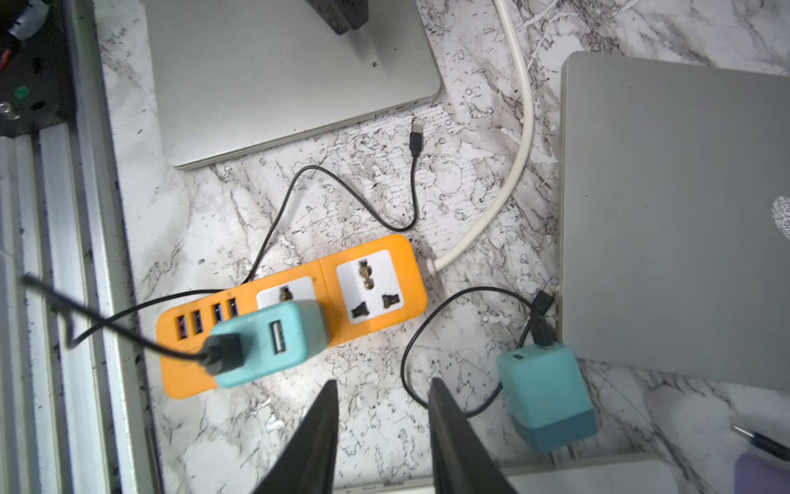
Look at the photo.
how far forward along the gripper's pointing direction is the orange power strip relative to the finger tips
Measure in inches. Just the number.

3.0

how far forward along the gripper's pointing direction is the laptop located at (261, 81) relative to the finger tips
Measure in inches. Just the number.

7.0

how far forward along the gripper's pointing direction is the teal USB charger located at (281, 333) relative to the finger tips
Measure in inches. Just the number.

1.1

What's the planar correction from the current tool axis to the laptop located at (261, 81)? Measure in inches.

left by 3.8, up by 3.7

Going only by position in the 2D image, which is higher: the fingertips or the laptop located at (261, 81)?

the laptop located at (261, 81)

